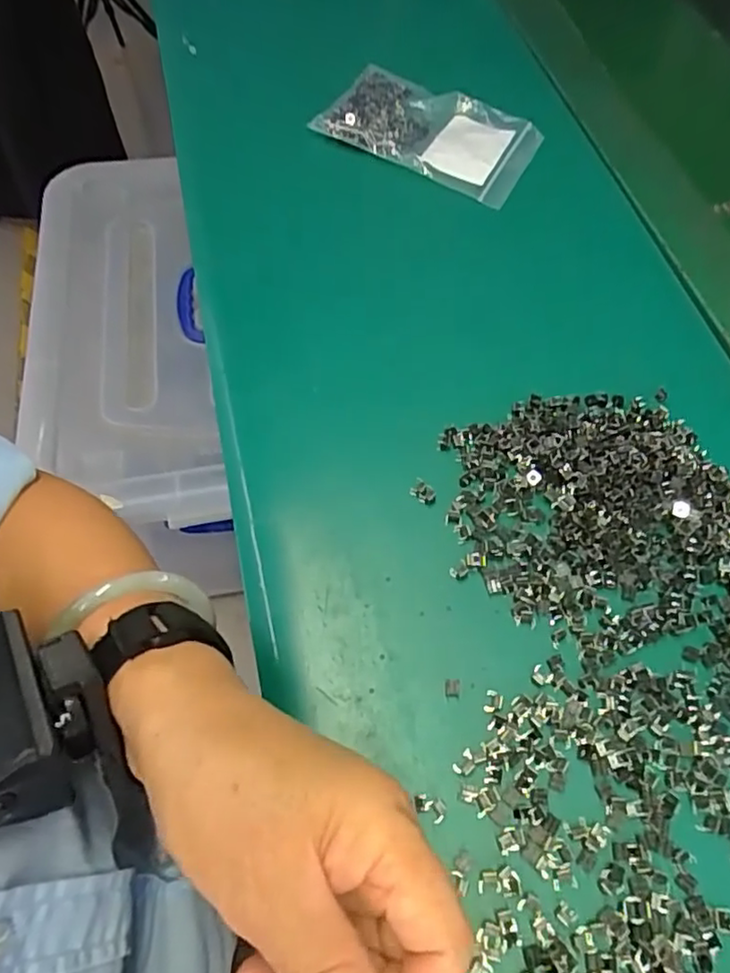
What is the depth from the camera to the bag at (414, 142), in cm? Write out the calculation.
Edges: (341, 94), (524, 172)
Real span across the line of sight ~ 14.6 cm
Apparent span = sqrt((524 - 341)**2 + (172 - 94)**2) = 199 px
Focal length ~ 630 px
Depth = focal length * real span / apparent span = 630 * 14.6 / 199 = 46.2 cm
